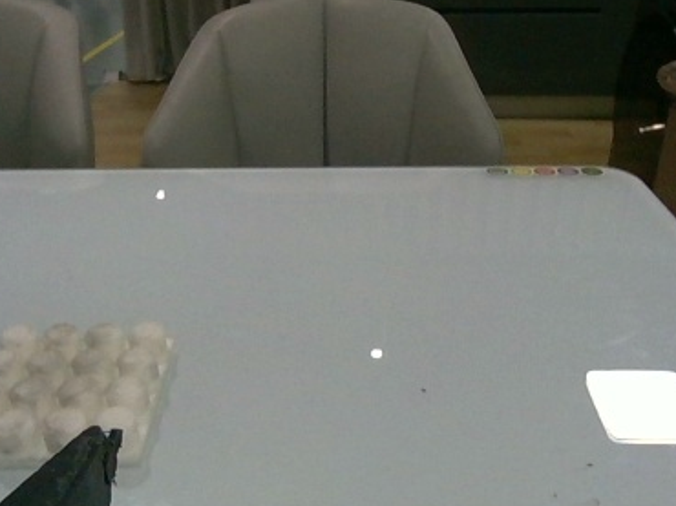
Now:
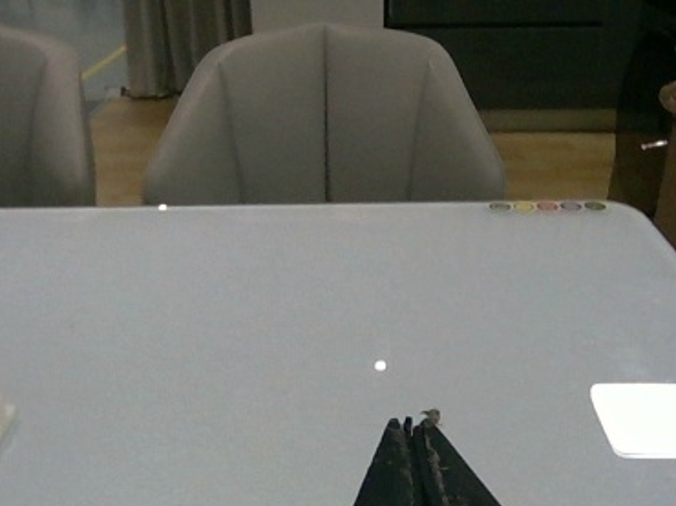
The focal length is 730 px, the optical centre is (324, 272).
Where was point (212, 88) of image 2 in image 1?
[212, 54]
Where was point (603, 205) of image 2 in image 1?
[600, 170]
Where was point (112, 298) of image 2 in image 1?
[111, 252]
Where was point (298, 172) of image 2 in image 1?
[297, 139]
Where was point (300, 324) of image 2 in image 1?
[299, 276]
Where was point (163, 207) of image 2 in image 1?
[164, 169]
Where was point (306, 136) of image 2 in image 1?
[305, 103]
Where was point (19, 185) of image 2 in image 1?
[18, 151]
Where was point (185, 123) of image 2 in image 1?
[184, 88]
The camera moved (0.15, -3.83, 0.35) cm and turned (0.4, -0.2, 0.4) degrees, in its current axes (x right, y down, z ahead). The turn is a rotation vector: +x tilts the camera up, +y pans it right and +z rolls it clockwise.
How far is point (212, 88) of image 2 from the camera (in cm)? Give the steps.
Same point in image 1: (212, 54)
Lens distortion: small
Corrected for the turn = (212, 54) rotated by (-0.4, 0.2, -0.4) degrees = (213, 60)
Shift in y = 60 − 88 = -28 px
Pixels from centre = 60 − 272 = -212 px
Depth = (focal length × move down − pixels from centre × move ahead) / shift = (730 × (-3.83) − (-212) × 0.35) / (-28) = (-2795.9 − (-74.2)) / (-28) = -2721.7 / (-28) = 97.2 cm
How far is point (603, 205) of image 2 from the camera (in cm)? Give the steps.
Same point in image 1: (600, 170)
Lens distortion: small
Corrected for the turn = (600, 170) rotated by (-0.4, 0.2, -0.4) degrees = (602, 173)
Shift in y = 173 − 205 = -32 px
Pixels from centre = 173 − 272 = -99 px
Depth = (focal length × move down − pixels from centre × move ahead) / shift = (730 × (-3.83) − (-99) × 0.35) / (-32) = (-2795.9 − (-34.65)) / (-32) = -2761.25 / (-32) = 86.3 cm
